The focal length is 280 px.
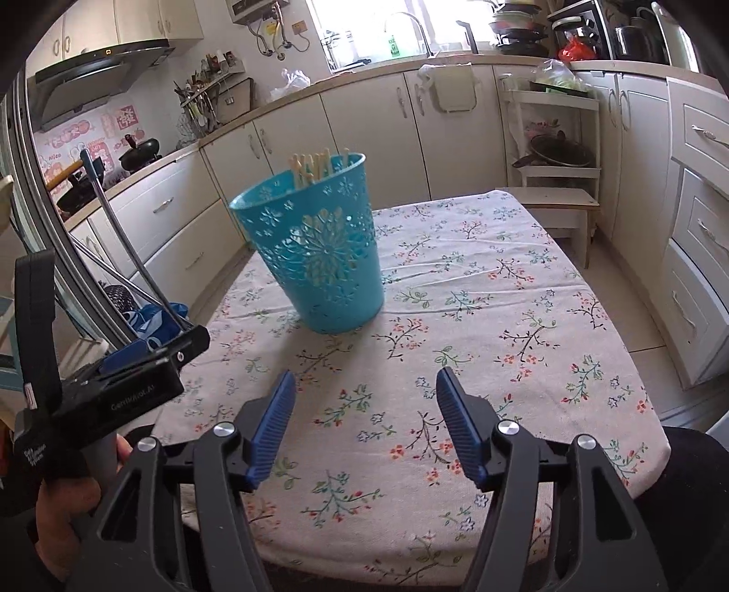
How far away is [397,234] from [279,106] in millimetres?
1091

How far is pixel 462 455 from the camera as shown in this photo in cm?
7.9

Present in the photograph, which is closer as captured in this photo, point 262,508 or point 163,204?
point 262,508

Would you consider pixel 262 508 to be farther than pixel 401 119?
No

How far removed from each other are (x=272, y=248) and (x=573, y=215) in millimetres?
977

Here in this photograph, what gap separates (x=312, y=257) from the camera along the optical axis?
0.753ft

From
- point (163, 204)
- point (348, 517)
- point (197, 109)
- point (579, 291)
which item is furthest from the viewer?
point (197, 109)

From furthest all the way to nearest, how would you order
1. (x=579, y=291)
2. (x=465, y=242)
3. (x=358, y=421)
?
(x=465, y=242) → (x=579, y=291) → (x=358, y=421)

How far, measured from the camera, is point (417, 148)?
106.2 cm

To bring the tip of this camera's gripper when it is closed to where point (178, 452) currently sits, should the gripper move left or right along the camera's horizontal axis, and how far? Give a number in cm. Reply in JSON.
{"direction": "left", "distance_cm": 6.2}

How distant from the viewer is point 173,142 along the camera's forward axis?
1.403 m

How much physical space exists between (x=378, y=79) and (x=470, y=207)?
0.889 metres

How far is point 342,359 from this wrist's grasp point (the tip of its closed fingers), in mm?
141

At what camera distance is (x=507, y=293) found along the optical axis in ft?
0.890

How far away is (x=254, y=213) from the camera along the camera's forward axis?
20.0 cm

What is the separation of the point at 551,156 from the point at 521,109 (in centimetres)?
22.8

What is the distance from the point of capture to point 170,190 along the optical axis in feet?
3.386

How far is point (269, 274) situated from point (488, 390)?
1.189ft

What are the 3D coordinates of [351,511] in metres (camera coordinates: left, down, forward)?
(0.010, 0.140, 0.152)

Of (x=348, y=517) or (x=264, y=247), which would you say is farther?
(x=264, y=247)

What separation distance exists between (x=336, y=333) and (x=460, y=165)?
109.6 centimetres

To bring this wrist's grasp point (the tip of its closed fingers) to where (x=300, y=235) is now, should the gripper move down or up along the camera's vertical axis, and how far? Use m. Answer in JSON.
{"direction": "up", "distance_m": 0.091}

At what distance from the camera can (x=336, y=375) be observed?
0.254 metres

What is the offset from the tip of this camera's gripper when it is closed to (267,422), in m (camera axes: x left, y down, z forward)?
(0.034, 0.003, -0.045)

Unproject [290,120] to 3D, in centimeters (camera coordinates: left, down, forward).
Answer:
(35.1, -84.9, 105.5)

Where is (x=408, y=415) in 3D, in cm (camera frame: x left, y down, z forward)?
(-3.3, 8.6, 20.3)

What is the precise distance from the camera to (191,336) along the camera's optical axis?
0.160 metres
